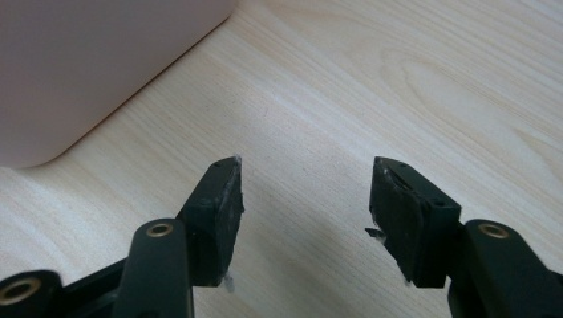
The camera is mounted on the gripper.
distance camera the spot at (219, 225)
I'd say 7.3 centimeters.
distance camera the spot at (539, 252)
I'd say 12.9 centimeters.
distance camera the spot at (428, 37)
I'd say 17.3 centimeters.
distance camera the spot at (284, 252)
I'd say 12.1 centimeters.
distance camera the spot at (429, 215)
I'd say 6.8 centimeters.
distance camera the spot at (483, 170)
I'd say 14.3 centimeters.
